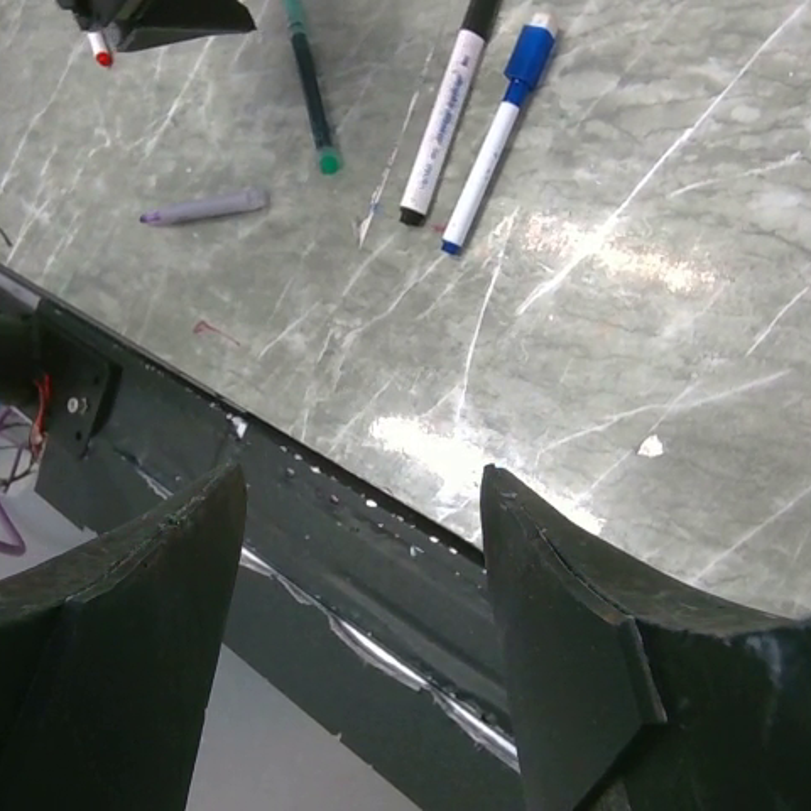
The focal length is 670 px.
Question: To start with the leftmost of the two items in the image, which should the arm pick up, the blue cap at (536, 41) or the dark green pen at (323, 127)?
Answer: The dark green pen

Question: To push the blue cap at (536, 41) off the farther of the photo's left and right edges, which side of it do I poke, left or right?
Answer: Right

